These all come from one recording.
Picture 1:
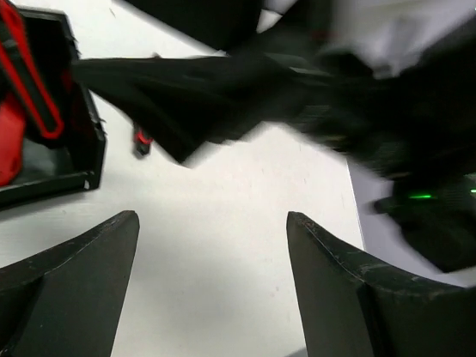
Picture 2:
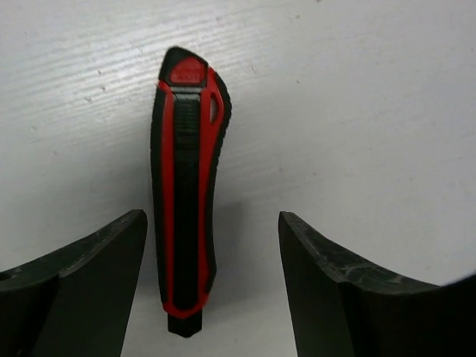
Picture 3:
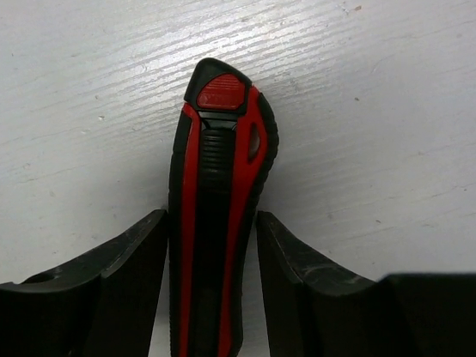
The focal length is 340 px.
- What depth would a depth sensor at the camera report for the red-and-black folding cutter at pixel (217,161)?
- Approximately 5.0in.
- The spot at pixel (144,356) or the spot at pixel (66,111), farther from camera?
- The spot at pixel (66,111).
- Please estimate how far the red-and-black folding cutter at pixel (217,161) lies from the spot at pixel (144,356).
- Approximately 2.8in.
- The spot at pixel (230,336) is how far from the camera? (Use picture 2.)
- Approximately 8.5in.
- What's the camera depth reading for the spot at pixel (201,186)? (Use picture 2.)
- Approximately 6.9in.
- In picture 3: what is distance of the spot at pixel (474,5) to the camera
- Approximately 5.2in.
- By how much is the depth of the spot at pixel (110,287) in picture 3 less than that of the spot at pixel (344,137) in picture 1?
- 4.7in.
